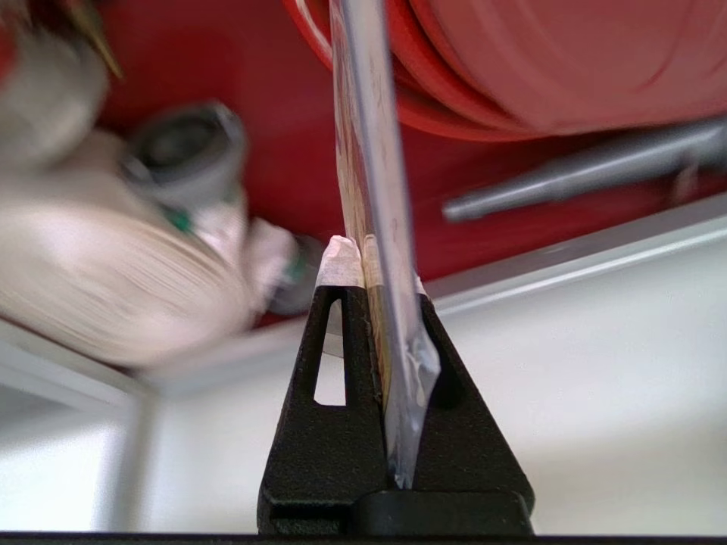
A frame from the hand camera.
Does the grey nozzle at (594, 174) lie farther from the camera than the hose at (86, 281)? Yes
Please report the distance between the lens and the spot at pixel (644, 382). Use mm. ~434 mm
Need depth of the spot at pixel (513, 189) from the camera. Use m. ~0.516 m
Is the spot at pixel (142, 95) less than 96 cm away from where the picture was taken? Yes
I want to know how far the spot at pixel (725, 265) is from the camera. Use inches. ~17.8 in
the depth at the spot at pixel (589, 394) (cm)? ~44.5 cm
